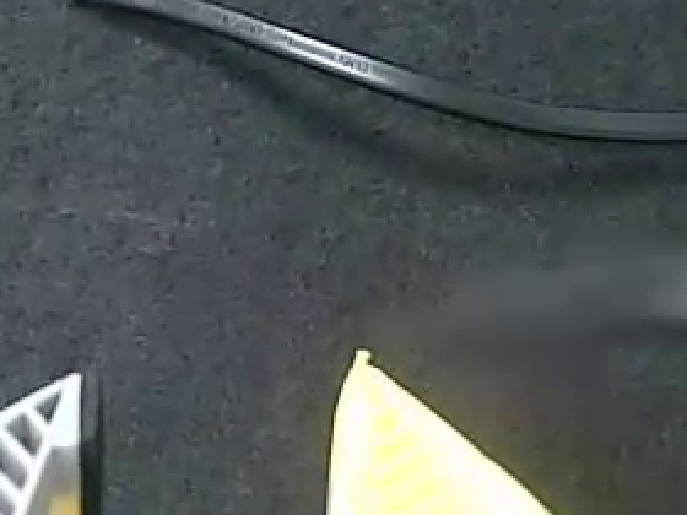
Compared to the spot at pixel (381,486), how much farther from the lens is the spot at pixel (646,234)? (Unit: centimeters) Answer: About 7.9 centimetres
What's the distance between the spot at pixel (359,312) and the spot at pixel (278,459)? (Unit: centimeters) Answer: About 2.8 centimetres
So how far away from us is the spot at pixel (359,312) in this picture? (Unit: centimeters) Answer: About 18.8 centimetres
